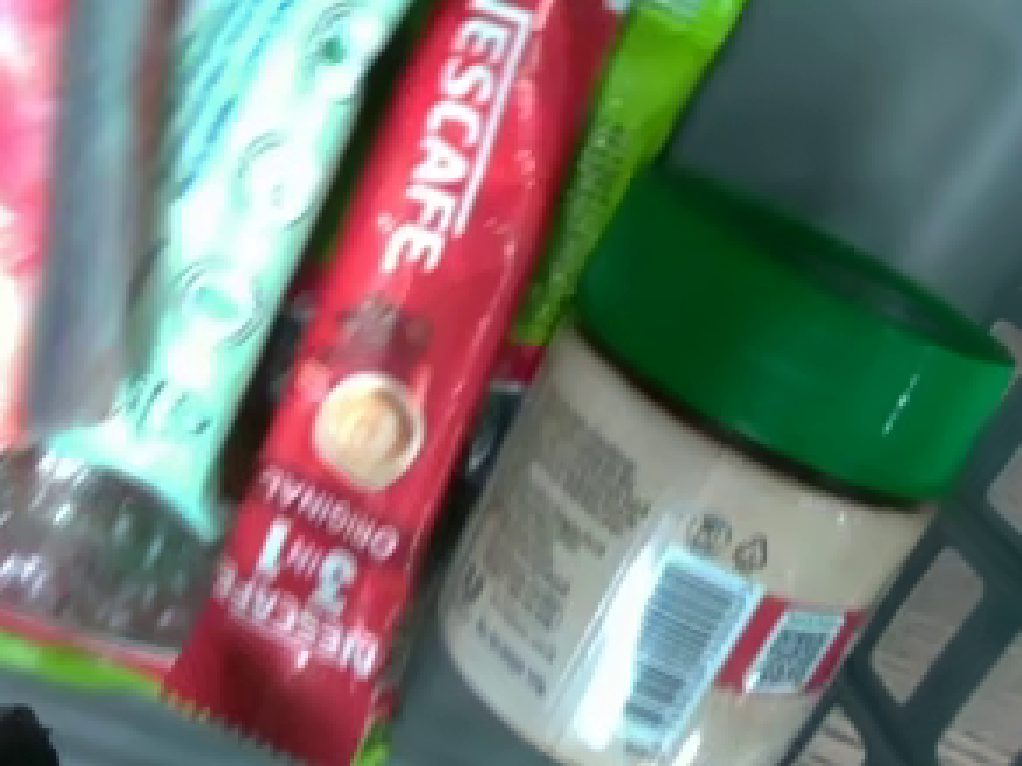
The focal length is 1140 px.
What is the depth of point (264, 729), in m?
0.181
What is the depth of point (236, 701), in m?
0.182
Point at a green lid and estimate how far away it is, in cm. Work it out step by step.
Pixel: (743, 309)
Edges: (600, 245), (979, 435)
Apparent size = sqrt((979 - 600)^2 + (435 - 245)^2) = 424 px
Real size: about 6.3 cm
Distance from the camera = focal length * real size / apparent size = 1140 * 6.3 / 424 = 16.9 cm
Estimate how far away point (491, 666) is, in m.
0.175
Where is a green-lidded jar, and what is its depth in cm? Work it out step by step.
Pixel: (764, 396)
Edges: (527, 403), (876, 598)
Apparent size = sqrt((876 - 527)^2 + (598 - 403)^2) = 400 px
Real size: about 6.0 cm
Distance from the camera = focal length * real size / apparent size = 1140 * 6.0 / 400 = 17.1 cm
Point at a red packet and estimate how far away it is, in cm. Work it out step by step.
Pixel: (285, 662)
Edges: (348, 228), (518, 292)
Apparent size = sqrt((518 - 348)^2 + (292 - 228)^2) = 182 px
Real size: about 2.8 cm
Distance from the camera = focal length * real size / apparent size = 1140 * 2.8 / 182 = 17.5 cm
